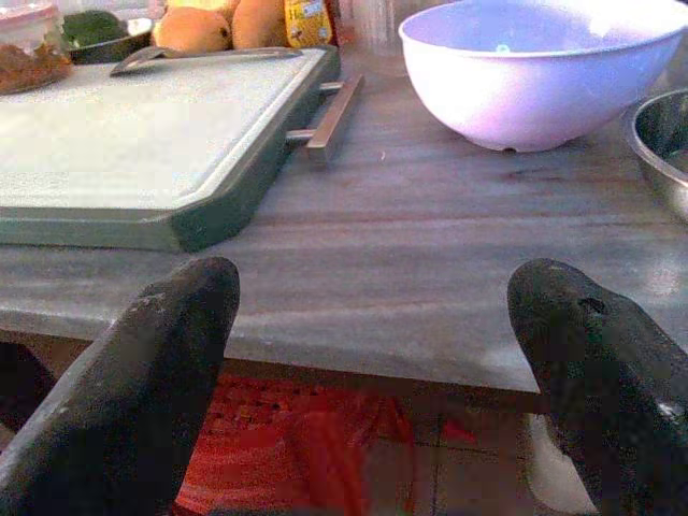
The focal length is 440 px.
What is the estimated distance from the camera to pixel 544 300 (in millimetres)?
87

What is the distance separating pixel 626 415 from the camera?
0.062m

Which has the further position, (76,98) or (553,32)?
(76,98)

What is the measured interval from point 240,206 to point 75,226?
0.290ft

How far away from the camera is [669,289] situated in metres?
0.159

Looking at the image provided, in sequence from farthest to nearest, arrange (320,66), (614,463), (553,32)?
(320,66) → (553,32) → (614,463)

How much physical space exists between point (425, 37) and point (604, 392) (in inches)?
10.56

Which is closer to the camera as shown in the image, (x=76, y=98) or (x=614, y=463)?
(x=614, y=463)

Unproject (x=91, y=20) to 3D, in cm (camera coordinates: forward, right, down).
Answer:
(52.8, -31.0, -28.6)

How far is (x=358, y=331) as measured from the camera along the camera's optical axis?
0.163 meters

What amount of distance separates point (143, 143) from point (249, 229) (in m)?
0.113

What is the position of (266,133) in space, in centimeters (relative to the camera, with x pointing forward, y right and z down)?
(25.2, -4.7, -7.1)

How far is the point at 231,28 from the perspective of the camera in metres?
0.450

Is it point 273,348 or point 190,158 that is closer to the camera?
point 273,348

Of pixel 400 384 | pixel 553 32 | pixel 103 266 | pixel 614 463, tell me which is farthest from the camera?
pixel 553 32

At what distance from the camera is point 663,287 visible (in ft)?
0.524

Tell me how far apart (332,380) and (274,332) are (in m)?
0.029

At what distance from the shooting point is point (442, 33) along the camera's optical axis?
0.288 m

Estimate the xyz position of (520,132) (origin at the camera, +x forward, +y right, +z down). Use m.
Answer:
(0.227, 0.090, -0.065)

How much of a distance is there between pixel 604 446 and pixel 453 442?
0.862 m

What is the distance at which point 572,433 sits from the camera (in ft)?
0.243

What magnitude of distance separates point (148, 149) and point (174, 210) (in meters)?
0.085

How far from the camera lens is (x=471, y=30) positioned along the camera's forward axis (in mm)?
295
